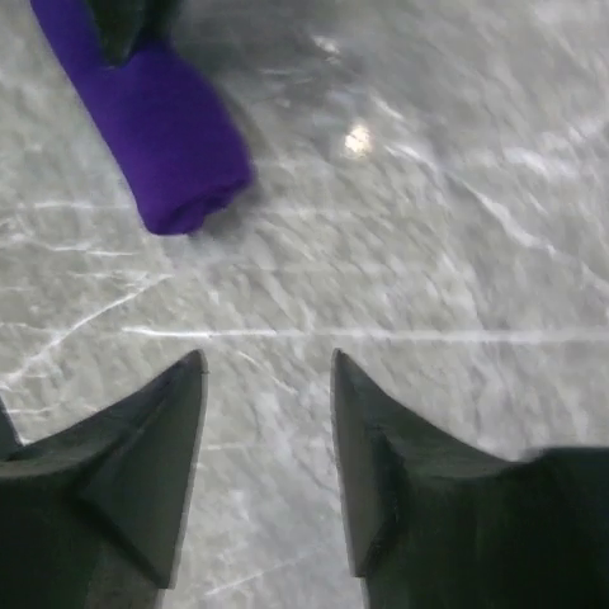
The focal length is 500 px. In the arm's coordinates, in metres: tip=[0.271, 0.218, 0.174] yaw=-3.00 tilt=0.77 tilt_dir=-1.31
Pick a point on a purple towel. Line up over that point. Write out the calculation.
Purple towel: at (165, 126)
Where the gripper would land: (308, 303)
Error right in the picture ~ -0.068 m
Error up in the picture ~ 0.097 m
Picture right, in the arm's axes = (cos(yaw), sin(yaw)) = (cos(-3.00), sin(-3.00)) = (-0.990, -0.141)
Picture up, in the arm's axes = (-sin(yaw), cos(yaw)) = (0.141, -0.990)
Move = error right * picture right + error up * picture up = -0.068 * (-0.990, -0.141) + 0.097 * (0.141, -0.990) = (0.081, -0.086) m
New position = tip + move = (0.271, 0.218) + (0.081, -0.086) = (0.352, 0.132) m
Length of the move = sqrt(0.081**2 + (-0.086)**2) = 0.118 m
Lined up before the move (within 0.02 m)? 0.118 >= 0.02, so no
